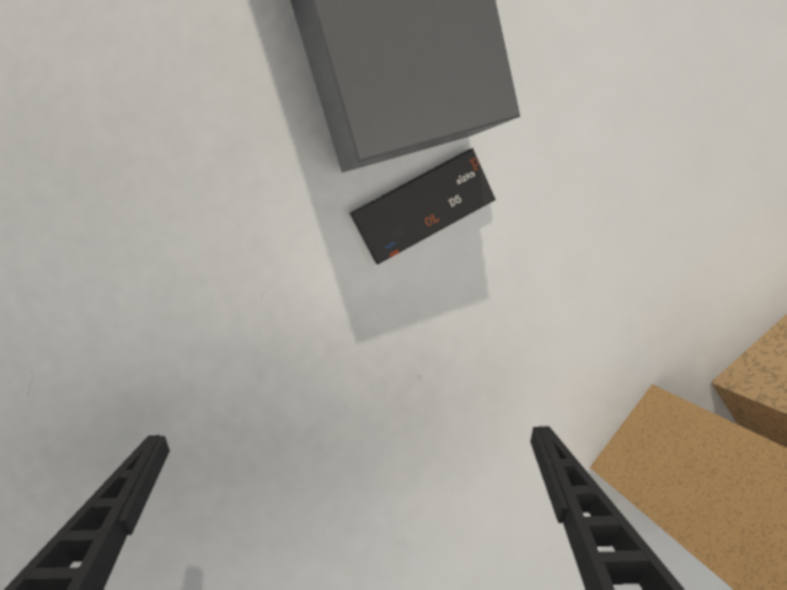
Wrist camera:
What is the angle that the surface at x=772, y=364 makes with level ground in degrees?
90
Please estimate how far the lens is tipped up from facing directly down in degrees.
15
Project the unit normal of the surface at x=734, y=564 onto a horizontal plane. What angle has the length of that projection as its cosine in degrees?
0
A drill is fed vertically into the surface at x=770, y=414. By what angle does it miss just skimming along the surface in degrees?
0
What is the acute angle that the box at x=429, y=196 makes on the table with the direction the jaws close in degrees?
27
